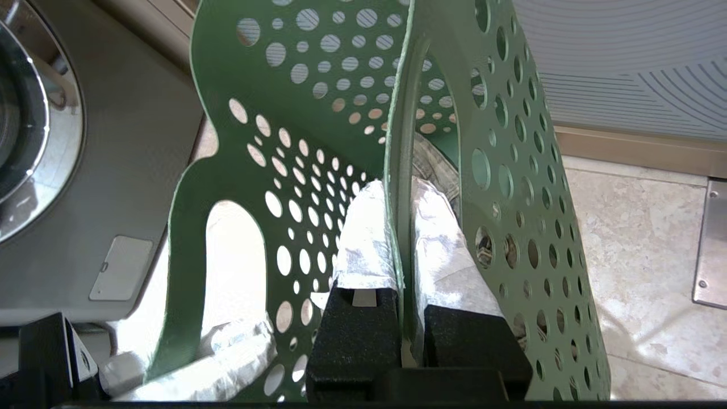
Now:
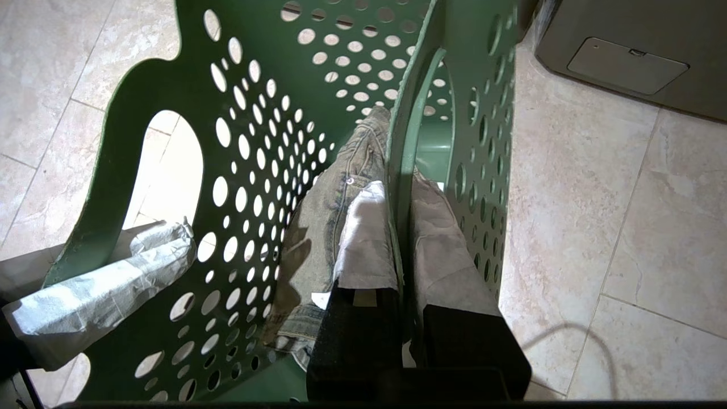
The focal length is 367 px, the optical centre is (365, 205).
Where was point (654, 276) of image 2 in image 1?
out of view
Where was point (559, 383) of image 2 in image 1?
out of view
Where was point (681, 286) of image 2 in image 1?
out of view
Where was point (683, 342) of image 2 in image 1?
out of view
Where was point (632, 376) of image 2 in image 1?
out of view
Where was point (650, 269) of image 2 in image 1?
out of view
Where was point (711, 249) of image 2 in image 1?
out of view
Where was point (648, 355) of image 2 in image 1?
out of view
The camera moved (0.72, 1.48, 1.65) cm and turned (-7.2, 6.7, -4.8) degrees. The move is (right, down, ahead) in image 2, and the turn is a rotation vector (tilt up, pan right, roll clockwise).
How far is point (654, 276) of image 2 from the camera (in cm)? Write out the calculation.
Same point in image 1: out of view, so can't triangulate
Depth ≈ 67.1 cm
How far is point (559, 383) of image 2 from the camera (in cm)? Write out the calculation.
Same point in image 1: out of view, so can't triangulate
Depth ≈ 66.7 cm
